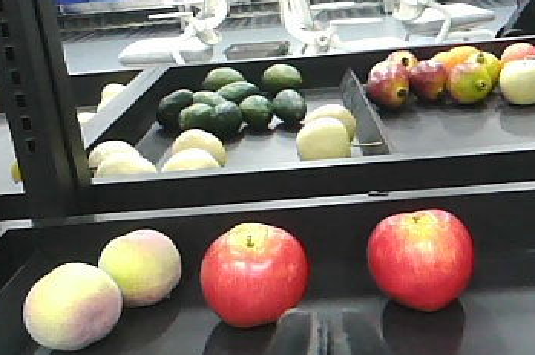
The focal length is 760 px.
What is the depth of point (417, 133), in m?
1.22
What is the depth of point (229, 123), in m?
1.28
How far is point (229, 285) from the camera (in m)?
0.67
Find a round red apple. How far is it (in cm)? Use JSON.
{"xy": [256, 267], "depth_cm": 67.2}
